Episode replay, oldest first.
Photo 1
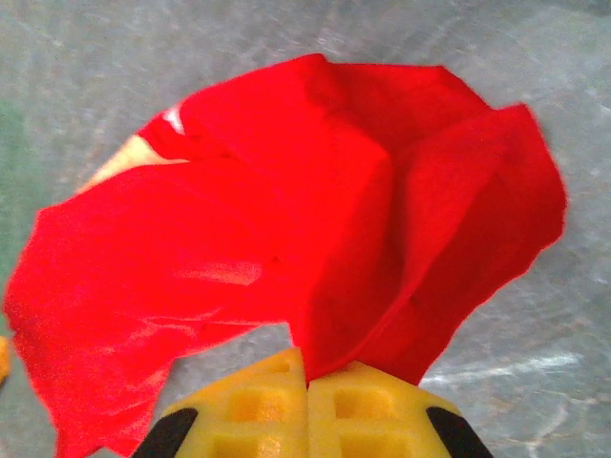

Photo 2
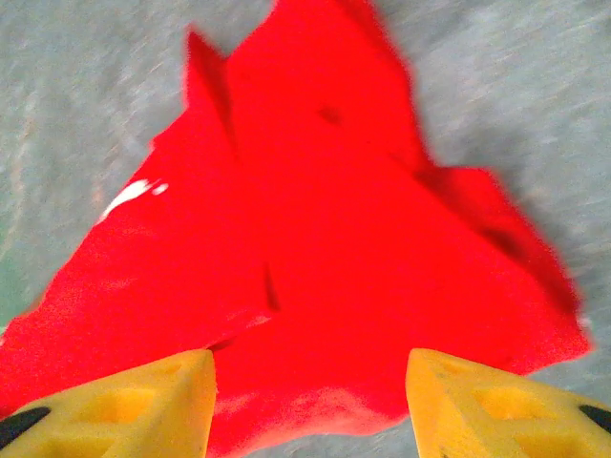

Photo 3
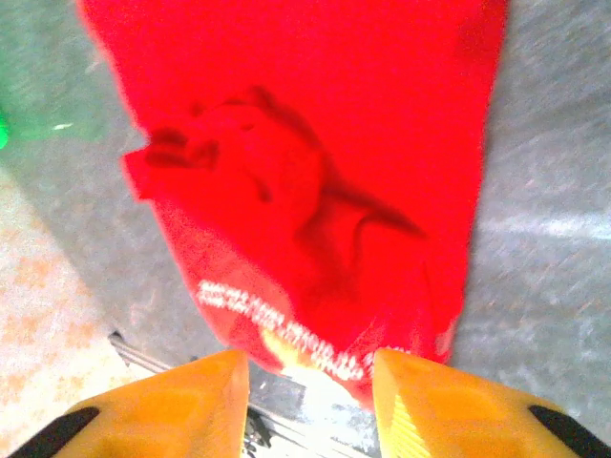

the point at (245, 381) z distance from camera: 9.3 cm
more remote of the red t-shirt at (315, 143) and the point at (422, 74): The red t-shirt at (315, 143)
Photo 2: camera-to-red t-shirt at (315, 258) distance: 20.3 cm
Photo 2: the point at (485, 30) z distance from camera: 16.7 cm
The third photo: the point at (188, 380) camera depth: 7.4 cm
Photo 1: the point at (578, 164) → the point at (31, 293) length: 46.2 cm
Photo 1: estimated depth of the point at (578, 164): 17.5 cm
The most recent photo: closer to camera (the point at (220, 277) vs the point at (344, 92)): The point at (344, 92)
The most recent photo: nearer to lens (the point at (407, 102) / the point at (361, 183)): The point at (407, 102)
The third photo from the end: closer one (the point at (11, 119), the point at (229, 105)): The point at (229, 105)
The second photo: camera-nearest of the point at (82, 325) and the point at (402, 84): The point at (402, 84)
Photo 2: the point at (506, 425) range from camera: 5.9 cm
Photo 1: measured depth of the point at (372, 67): 20.5 cm
